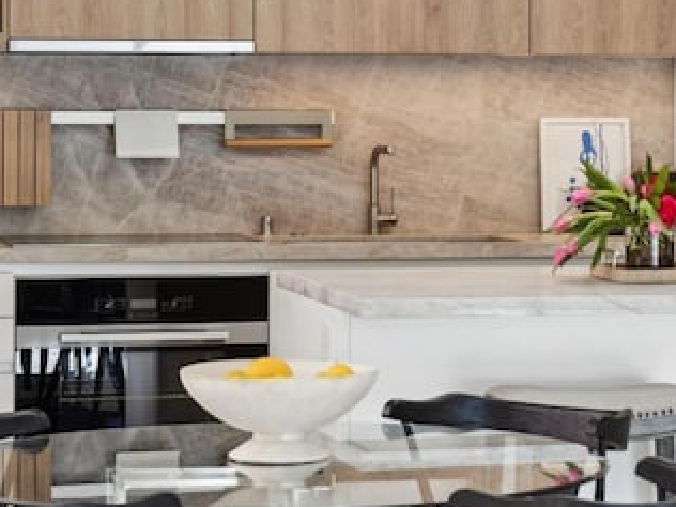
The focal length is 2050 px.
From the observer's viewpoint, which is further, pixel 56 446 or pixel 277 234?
pixel 277 234

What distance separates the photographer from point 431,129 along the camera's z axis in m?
7.01

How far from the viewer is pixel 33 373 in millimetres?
6119

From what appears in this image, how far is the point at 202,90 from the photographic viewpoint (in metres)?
6.89

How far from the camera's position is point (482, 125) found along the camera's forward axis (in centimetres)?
703

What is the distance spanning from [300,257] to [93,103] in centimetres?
108

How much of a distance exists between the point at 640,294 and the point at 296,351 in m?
1.06

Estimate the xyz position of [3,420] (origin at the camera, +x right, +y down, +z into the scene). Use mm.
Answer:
(-620, 310, 3868)

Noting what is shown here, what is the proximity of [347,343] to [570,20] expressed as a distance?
7.77ft

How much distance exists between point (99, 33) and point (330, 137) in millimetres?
880

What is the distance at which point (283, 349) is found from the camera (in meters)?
5.47

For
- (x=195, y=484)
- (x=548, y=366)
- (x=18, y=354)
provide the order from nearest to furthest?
(x=195, y=484) < (x=548, y=366) < (x=18, y=354)

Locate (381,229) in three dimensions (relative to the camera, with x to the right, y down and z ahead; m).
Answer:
(0.15, -0.08, 6.95)

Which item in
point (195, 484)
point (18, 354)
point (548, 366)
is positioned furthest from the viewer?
point (18, 354)

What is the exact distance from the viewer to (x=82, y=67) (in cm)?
684

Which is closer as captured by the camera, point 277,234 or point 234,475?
point 234,475

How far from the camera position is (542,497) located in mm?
3088

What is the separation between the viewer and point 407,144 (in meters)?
7.01

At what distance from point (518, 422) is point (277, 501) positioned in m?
0.96

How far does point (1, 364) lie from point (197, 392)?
9.49 ft

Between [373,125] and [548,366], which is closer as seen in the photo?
[548,366]

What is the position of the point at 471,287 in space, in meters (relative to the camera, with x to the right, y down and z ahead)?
(0.30, 0.08, 4.64)

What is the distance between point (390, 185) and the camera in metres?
7.01
